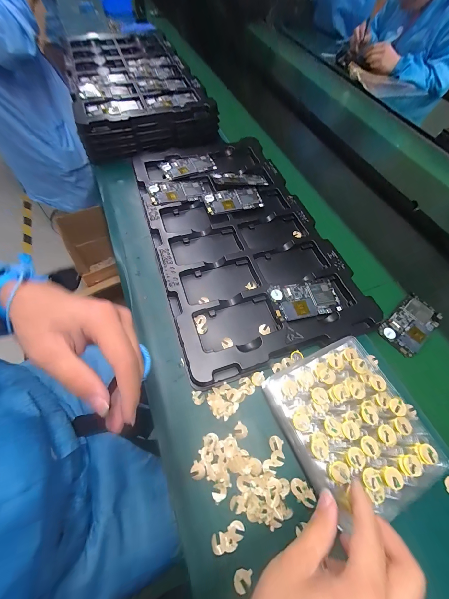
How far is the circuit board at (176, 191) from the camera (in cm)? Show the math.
Edge pixels: (148, 195), (205, 189)
Real size ≈ 12.5 cm
Size in the image = sqrt((205 - 148)^2 + (195 - 189)^2) = 57 px
Focal length ≈ 230 px
Depth = focal length * real size / size in the image = 230 * 12.5 / 57 = 50.4 cm
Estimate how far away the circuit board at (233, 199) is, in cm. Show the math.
Edge pixels: (204, 204), (260, 196)
Real size ≈ 12.3 cm
Size in the image = sqrt((260 - 204)^2 + (204 - 196)^2) = 57 px
Depth = focal length * real size / size in the image = 230 * 12.3 / 57 = 49.6 cm
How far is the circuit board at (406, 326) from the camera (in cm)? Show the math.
Edge pixels: (428, 304), (392, 345)
Real size ≈ 9.7 cm
Size in the image = sqrt((428 - 392)^2 + (345 - 304)^2) = 55 px
Depth = focal length * real size / size in the image = 230 * 9.7 / 55 = 40.6 cm
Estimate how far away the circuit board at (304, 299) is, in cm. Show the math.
Edge pixels: (273, 307), (338, 297)
Real size ≈ 11.2 cm
Size in the image = sqrt((338 - 273)^2 + (307 - 297)^2) = 66 px
Depth = focal length * real size / size in the image = 230 * 11.2 / 66 = 39.0 cm
